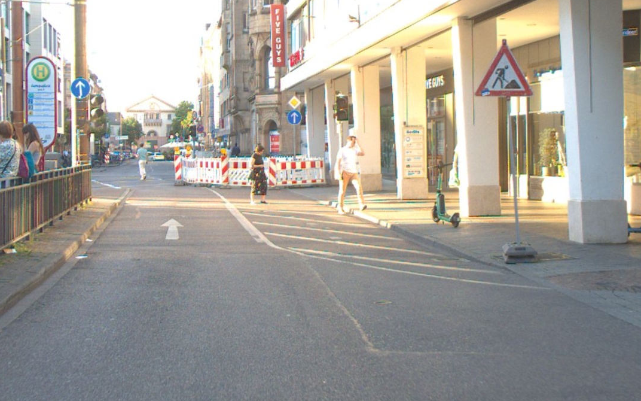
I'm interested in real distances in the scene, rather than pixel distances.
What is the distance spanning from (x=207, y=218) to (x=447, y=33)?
767 centimetres

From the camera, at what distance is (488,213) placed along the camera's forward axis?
21520 mm

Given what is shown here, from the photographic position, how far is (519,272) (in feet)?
42.5

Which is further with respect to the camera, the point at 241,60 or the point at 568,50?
the point at 241,60

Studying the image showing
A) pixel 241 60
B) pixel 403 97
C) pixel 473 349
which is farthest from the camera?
pixel 241 60

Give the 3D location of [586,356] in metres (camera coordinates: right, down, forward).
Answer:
(2.01, 1.12, 7.56)

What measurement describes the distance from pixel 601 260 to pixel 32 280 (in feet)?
24.7

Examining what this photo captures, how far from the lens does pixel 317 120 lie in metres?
45.0

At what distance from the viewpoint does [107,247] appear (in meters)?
15.1

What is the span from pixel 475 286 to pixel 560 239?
17.0ft

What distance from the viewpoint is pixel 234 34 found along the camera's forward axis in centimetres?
7884

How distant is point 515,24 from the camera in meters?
22.8

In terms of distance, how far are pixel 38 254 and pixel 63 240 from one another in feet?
6.18

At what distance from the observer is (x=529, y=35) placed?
25.1 meters

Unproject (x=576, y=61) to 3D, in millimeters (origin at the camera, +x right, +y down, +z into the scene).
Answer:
(4057, -2105, 15517)

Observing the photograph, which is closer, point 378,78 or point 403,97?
point 403,97

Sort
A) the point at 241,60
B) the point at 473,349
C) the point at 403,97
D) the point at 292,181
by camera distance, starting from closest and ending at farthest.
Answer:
the point at 473,349
the point at 403,97
the point at 292,181
the point at 241,60

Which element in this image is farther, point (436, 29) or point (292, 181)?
point (292, 181)

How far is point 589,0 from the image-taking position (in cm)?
1550

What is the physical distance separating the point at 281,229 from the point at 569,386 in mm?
13187

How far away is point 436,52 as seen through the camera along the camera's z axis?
2908 cm

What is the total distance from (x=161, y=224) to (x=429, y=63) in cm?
1546

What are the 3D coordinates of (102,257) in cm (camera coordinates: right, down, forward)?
(-315, 79, 1385)
